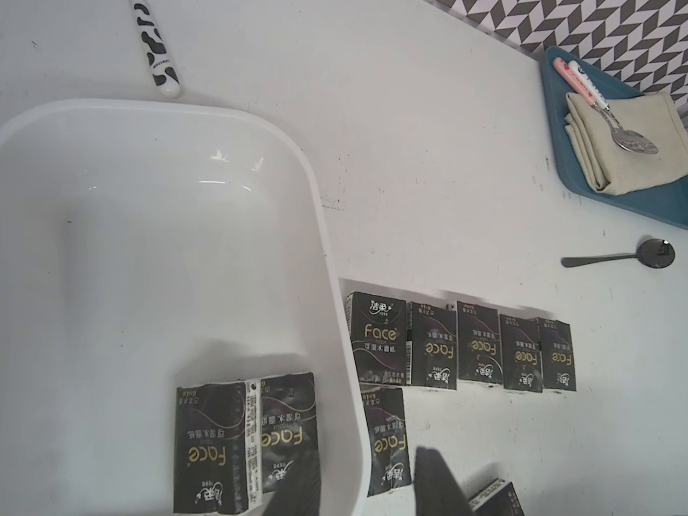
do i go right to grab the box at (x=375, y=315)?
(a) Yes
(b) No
a
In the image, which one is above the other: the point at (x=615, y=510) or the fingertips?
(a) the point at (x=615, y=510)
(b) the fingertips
b
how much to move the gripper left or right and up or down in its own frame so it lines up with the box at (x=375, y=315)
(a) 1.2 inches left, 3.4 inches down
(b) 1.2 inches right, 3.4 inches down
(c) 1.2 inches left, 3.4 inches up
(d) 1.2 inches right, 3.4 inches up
b
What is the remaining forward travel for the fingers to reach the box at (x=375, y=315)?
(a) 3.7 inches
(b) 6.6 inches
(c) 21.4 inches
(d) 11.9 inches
b
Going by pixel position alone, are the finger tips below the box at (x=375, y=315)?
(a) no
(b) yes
b
